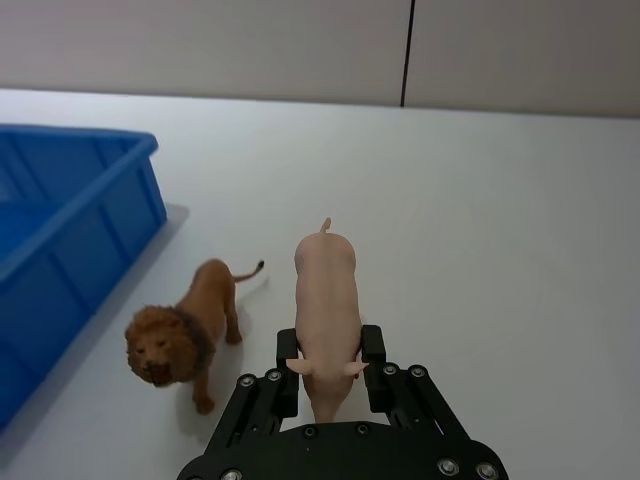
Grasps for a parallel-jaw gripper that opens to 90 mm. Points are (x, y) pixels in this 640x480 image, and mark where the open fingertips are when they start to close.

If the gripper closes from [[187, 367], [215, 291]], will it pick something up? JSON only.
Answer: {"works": false, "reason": "too_narrow"}

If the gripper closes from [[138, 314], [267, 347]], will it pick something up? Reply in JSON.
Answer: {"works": true}

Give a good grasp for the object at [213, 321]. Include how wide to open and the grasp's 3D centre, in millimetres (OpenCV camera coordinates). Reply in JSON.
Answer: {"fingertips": [[139, 409], [234, 263]], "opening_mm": 90, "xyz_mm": [-62, 42, 196]}

